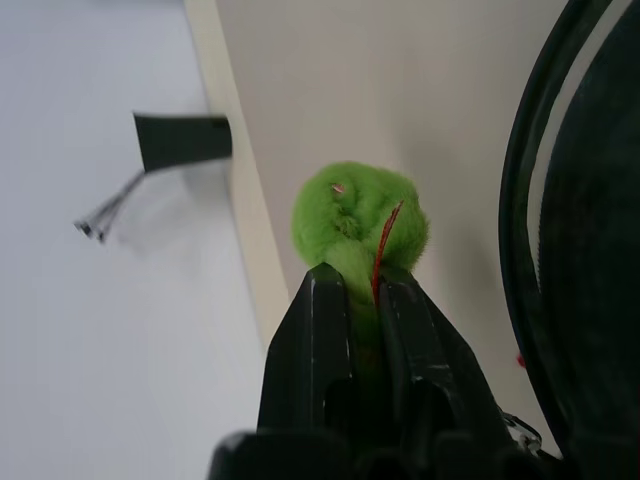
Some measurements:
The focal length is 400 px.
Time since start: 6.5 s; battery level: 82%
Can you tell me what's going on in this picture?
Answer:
A black gripper holds a fuzzy green plush item with a red cord, with pale surfaces, a dark cup-like object and a large dark rounded object around it.
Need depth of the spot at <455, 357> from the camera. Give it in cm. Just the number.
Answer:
6.7
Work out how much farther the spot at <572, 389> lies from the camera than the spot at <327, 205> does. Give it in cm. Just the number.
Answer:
2.1
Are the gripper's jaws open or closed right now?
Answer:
Closed on a fuzzy item
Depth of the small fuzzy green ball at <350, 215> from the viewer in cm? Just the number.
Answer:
10.0
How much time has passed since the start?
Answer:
6.5 seconds have passed since the start.
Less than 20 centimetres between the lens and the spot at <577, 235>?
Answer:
yep
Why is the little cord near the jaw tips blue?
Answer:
It's actually red.
